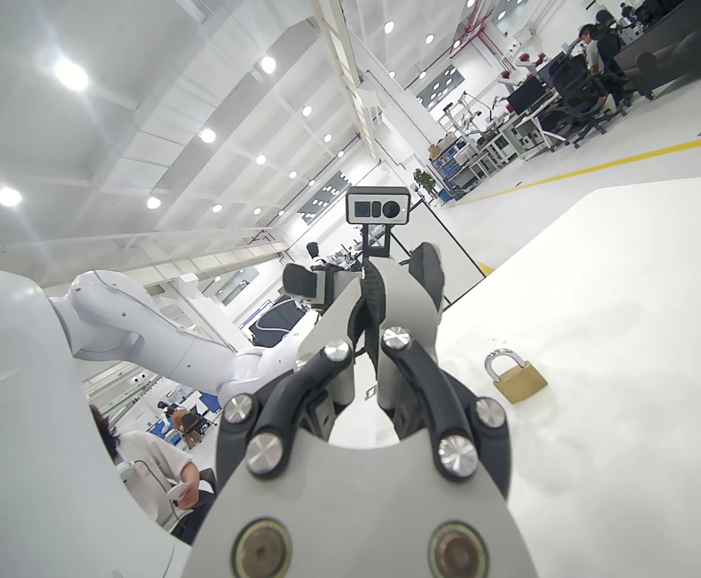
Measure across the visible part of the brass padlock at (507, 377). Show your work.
True size ≈ 4.3 cm
Opposite edges: (496, 387), (527, 361)
Size in the image = sqrt((527 - 496)^2 + (387 - 361)^2) = 40 px
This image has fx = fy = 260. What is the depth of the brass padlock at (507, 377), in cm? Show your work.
Distance from the camera = focal length * true size / size in the image = 260 * 4.3 / 40 = 27.9 cm
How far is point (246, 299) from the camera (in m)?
5.834
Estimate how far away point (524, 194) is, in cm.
345.7
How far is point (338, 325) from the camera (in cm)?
10.3
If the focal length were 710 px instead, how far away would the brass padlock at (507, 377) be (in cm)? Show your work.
Distance from the camera = focal length * true size / size in the image = 710 * 4.3 / 40 = 76.3 cm
